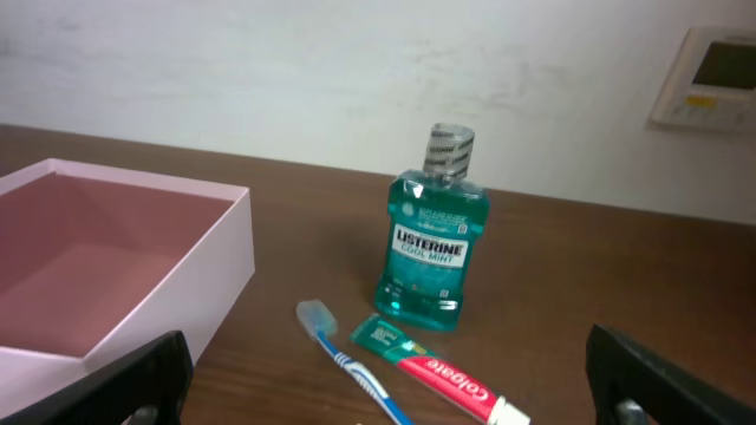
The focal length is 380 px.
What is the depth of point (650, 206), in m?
0.612
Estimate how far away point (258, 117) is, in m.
0.612
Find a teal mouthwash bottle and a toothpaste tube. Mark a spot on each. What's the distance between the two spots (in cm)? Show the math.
Teal mouthwash bottle: pixel (437, 202), depth ≈ 27.8 cm
Toothpaste tube: pixel (376, 335), depth ≈ 31.2 cm
Difference across the image ≈ 11.7 cm
Depth difference = 31.2 − 27.8 = 3.4 cm
Distance = √(difference across the image² + depth difference²) = √(11.7² + 3.4²) = 12.2 cm
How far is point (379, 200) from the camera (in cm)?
55.0
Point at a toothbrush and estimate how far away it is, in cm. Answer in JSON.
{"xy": [315, 318], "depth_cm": 32.5}
